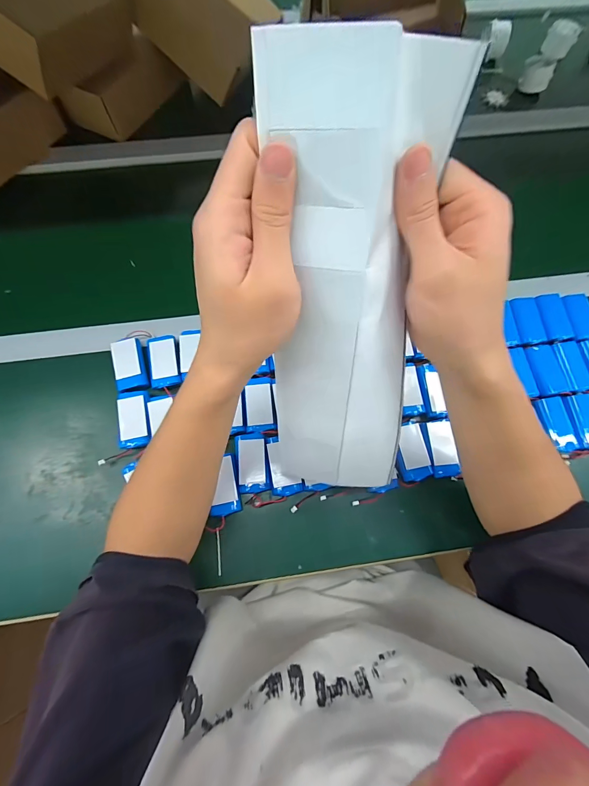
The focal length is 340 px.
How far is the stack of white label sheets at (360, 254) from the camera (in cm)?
23.0
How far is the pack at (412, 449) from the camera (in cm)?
41.4
